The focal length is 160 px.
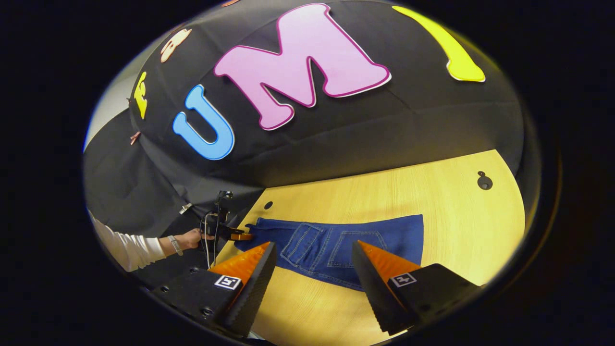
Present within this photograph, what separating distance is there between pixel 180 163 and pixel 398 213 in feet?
3.358

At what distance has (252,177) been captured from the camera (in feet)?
2.186

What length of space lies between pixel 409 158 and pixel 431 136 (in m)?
0.106

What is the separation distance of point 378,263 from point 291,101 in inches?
14.93

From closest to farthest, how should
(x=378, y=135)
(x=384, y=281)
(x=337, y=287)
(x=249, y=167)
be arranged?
(x=384, y=281) < (x=337, y=287) < (x=378, y=135) < (x=249, y=167)

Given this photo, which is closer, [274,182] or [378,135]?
[378,135]

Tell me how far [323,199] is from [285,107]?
0.365 meters

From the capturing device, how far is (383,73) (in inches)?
8.44

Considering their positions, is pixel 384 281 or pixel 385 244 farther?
pixel 385 244

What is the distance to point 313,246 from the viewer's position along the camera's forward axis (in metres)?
0.360

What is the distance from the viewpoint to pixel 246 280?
73 millimetres

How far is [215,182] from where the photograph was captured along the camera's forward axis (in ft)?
2.434

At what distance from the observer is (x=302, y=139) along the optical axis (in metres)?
0.418

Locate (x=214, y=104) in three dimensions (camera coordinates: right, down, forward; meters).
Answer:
(-0.294, -0.259, 0.364)

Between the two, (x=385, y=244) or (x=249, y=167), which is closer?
(x=385, y=244)

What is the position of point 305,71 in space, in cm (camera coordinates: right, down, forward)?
(-0.5, -25.7, 25.6)

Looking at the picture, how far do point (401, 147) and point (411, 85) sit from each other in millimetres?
193

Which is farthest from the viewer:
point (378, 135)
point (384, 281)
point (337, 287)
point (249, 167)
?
point (249, 167)

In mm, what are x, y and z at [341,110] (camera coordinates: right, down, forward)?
(77, -173, 318)

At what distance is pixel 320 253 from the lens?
333 mm

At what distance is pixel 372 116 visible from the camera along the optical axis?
0.307 metres

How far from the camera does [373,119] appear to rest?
1.025 ft

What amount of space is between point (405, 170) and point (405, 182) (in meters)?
0.054
